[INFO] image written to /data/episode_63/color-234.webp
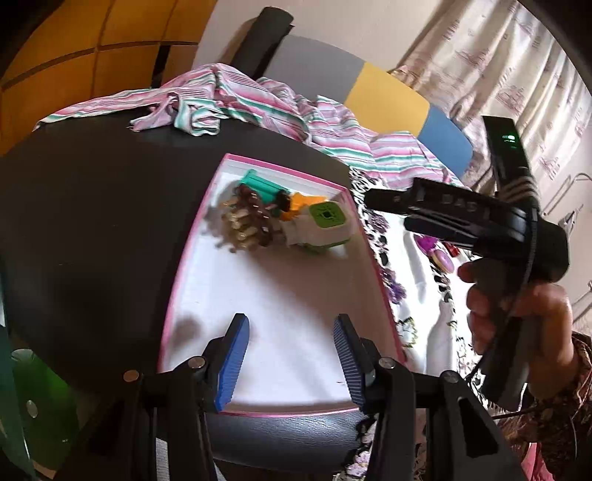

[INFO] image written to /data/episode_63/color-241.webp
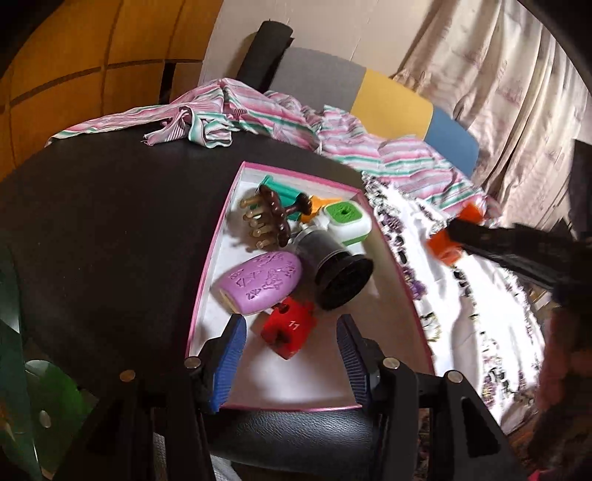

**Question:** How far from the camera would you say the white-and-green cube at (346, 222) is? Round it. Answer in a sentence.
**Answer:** The white-and-green cube at (346, 222) appears at a camera distance of 23 cm.

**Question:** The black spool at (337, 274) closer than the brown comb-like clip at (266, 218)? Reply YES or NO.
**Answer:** YES

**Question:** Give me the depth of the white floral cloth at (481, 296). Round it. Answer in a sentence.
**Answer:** The range from the camera to the white floral cloth at (481, 296) is 32 cm.

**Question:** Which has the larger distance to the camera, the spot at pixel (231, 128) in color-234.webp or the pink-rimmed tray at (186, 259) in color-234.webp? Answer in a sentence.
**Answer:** Between the pink-rimmed tray at (186, 259) in color-234.webp and the spot at pixel (231, 128) in color-234.webp, the one that lies farther from the camera is the spot at pixel (231, 128) in color-234.webp.

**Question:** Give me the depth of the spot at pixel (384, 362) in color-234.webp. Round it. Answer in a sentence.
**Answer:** The distance from the camera to the spot at pixel (384, 362) in color-234.webp is 7 cm.

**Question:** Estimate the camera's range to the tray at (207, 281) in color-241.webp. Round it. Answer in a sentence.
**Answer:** The camera is separated from the tray at (207, 281) in color-241.webp by 16 cm.

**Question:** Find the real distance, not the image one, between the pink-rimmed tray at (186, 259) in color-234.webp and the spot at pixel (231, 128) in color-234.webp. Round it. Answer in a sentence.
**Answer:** Going straight from the pink-rimmed tray at (186, 259) in color-234.webp to the spot at pixel (231, 128) in color-234.webp covers 36 cm.

